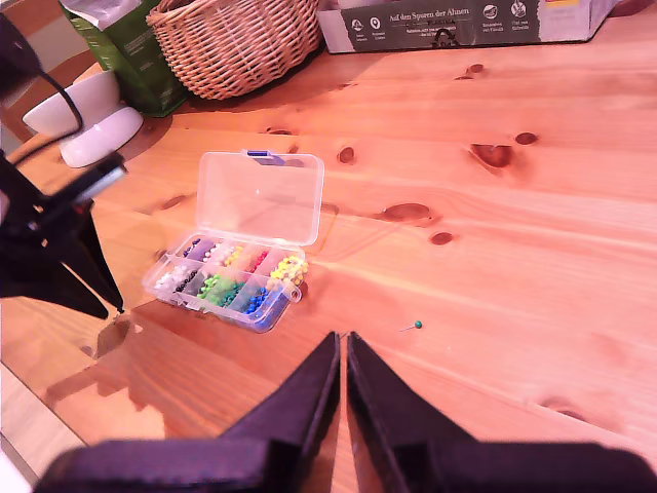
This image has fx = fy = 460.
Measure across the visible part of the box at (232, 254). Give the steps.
Real size ≈ 12.8 cm
Edges: (213, 314), (266, 152)
Size in pixels = √((266 - 213)² + (314 - 152)²) = 170 px
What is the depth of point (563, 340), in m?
0.228
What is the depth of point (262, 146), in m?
0.487
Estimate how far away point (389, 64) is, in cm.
51.1
